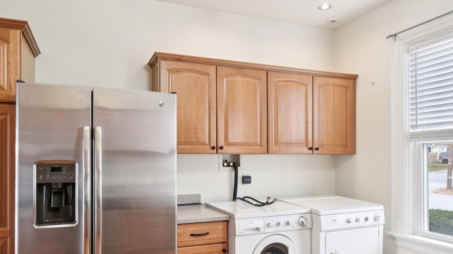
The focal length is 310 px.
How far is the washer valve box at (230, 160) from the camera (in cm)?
312.5
